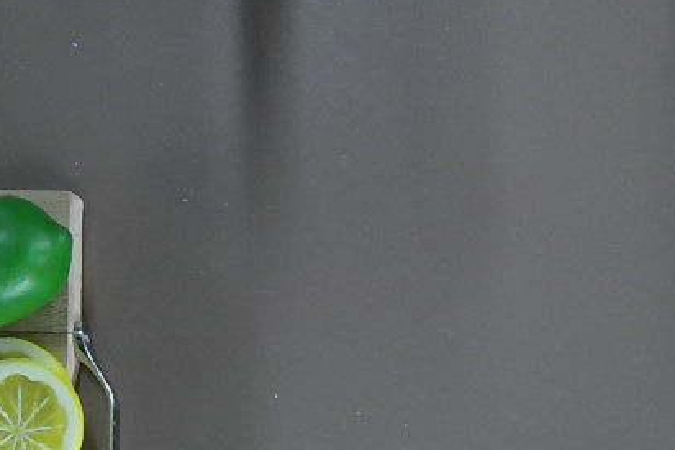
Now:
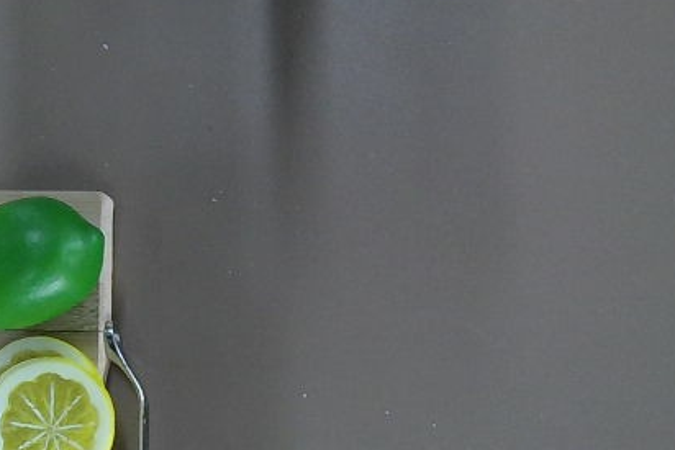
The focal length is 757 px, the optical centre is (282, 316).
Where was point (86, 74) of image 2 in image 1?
[55, 73]
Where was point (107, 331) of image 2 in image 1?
[76, 332]
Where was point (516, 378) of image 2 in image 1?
[487, 378]
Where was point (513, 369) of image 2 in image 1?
[484, 369]
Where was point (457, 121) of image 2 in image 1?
[428, 122]
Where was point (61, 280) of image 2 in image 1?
[28, 281]
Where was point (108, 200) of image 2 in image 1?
[77, 200]
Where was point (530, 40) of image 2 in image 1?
[499, 41]
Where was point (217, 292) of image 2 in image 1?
[188, 292]
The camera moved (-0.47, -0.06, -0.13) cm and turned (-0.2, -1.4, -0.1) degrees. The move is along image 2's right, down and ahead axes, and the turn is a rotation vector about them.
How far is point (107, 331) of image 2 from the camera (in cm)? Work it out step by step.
Match in image 1: (76, 332)
Lens distortion: small
Corrected for the turn = (76, 332) rotated by (0.2, 1.4, 0.1) degrees = (96, 329)
Disparity in x = 96 - 107 = -11 px
Pixels from centre = 96 - 282 = -186 px
Depth = (focal length × move right - pixels from centre × move ahead) / disparity = (757 × (-0.47) - (-186) × (-0.13)) / (-11) = (-355.79 - 24.18) / (-11) = -379.97 / (-11) = 34.5 cm
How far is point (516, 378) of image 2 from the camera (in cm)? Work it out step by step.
Match in image 1: (487, 378)
Lens distortion: small
Corrected for the turn = (487, 378) rotated by (0.2, 1.4, 0.1) degrees = (507, 376)
Disparity in x = 507 - 516 = -9 px, too small to triangulate
Depth ≈ 34.9 cm
